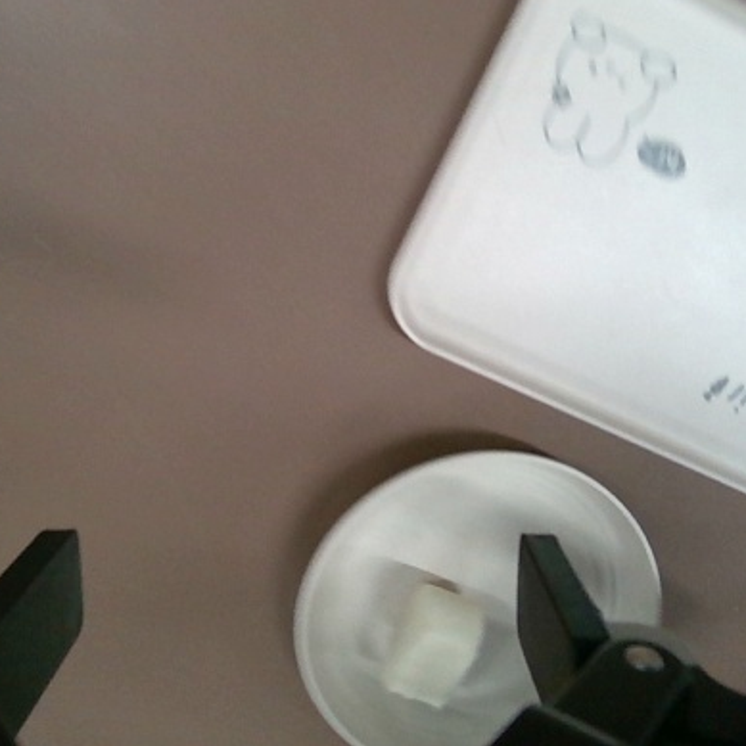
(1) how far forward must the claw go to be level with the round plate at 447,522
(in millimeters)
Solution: I'd say 232 mm.
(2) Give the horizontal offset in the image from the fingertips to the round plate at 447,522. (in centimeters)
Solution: 6.5 cm right or so.
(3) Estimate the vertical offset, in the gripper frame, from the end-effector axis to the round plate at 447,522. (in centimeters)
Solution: The gripper should go 8.1 cm down.
